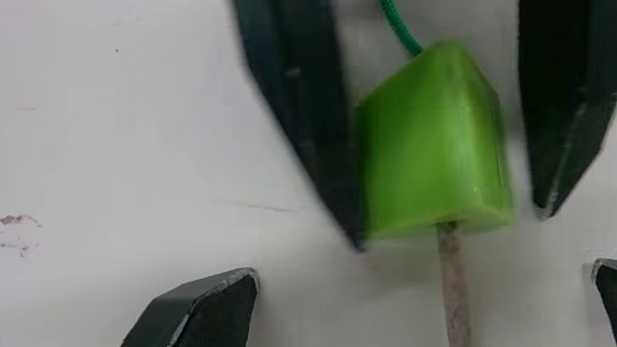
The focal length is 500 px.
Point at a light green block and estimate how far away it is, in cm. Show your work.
Pixel: (431, 127)
Edges: (425, 52), (441, 222)
Apparent span = √((441 − 425)² + (222 − 52)²) = 171 px
Physical span ≈ 3.0 cm
Depth = focal length × physical span / apparent span = 500 × 3.0 / 171 = 8.8 cm
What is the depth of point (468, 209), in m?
0.086
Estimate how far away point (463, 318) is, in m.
0.104
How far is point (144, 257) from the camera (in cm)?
10.5
